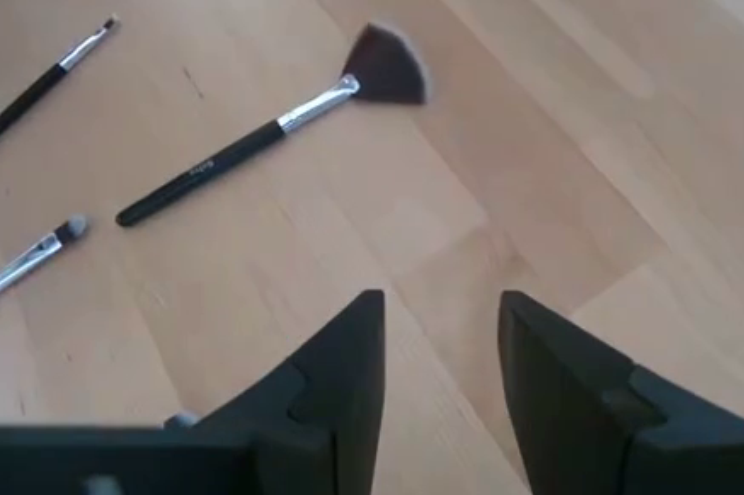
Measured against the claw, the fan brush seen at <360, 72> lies left.
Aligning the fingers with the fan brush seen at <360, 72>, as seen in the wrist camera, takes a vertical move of 4cm up.
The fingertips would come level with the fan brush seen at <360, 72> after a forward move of 17cm.
